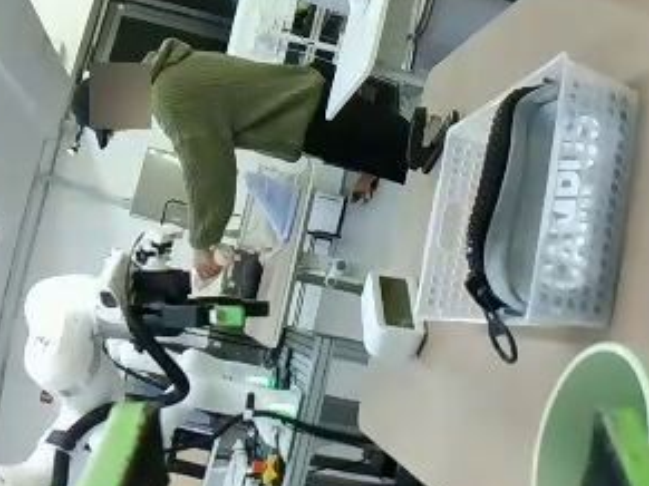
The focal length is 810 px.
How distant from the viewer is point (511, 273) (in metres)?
0.594

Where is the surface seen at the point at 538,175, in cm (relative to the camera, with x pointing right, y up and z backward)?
(16.6, 5.1, -60.9)

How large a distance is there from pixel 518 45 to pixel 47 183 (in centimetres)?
477.4

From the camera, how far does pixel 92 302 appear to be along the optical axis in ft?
3.486

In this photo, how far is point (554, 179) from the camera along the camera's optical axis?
1.908 ft

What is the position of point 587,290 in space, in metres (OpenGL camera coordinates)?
(0.193, -0.037, -0.572)

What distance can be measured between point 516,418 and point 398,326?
367 millimetres

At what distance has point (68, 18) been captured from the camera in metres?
5.528

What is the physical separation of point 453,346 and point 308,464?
152.2cm

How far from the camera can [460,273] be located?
829 mm

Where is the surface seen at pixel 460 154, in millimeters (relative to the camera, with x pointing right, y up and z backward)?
(145, 93, -846)

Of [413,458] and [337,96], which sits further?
[337,96]

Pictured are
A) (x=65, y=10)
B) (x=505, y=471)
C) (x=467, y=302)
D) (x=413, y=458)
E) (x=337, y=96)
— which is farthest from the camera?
(x=65, y=10)

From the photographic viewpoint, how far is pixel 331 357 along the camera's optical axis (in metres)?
2.521

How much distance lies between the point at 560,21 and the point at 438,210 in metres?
0.240

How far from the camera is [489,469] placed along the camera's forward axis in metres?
0.742

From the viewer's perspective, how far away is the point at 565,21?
783 mm

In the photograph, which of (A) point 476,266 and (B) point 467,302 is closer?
(A) point 476,266

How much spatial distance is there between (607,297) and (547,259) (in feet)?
0.189

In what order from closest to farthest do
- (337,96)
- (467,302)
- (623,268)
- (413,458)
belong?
(623,268) < (467,302) < (413,458) < (337,96)

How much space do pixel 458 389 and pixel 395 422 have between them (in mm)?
218

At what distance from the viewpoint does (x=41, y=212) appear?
5.193 m

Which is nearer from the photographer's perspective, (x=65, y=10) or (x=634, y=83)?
(x=634, y=83)
